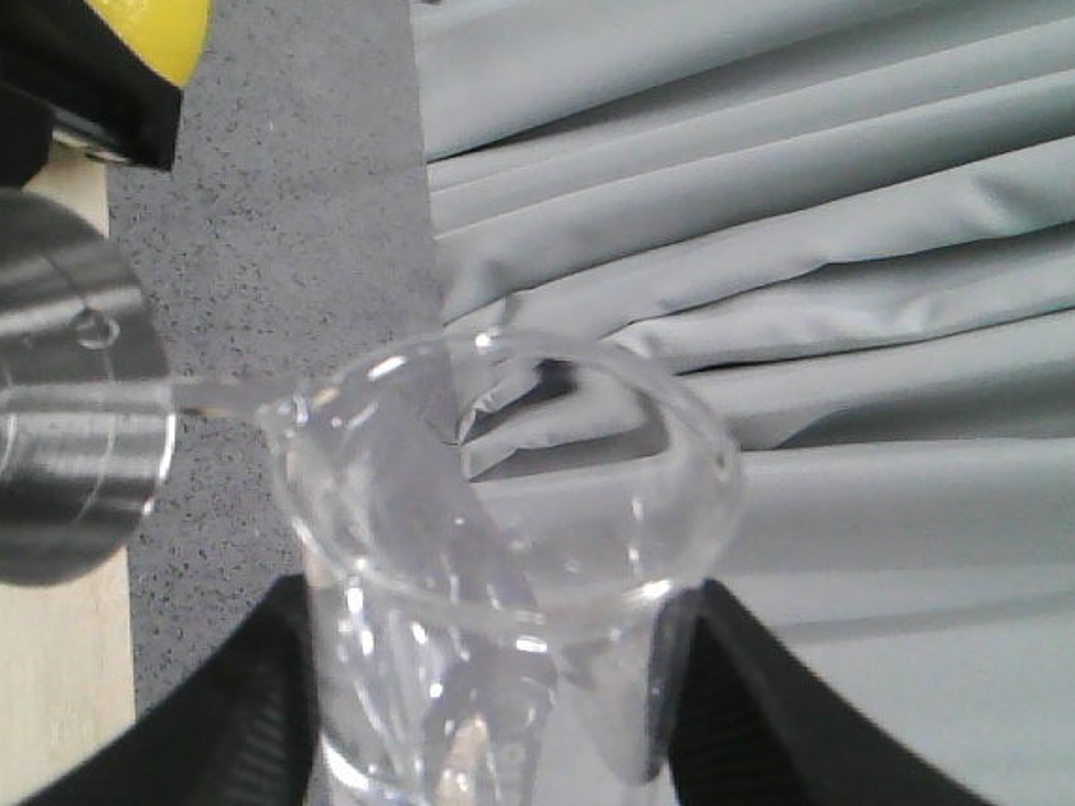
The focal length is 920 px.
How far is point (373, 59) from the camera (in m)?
0.598
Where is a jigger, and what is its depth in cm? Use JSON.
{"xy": [23, 418], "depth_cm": 10.9}
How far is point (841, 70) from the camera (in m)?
0.567
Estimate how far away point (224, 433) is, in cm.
39.6
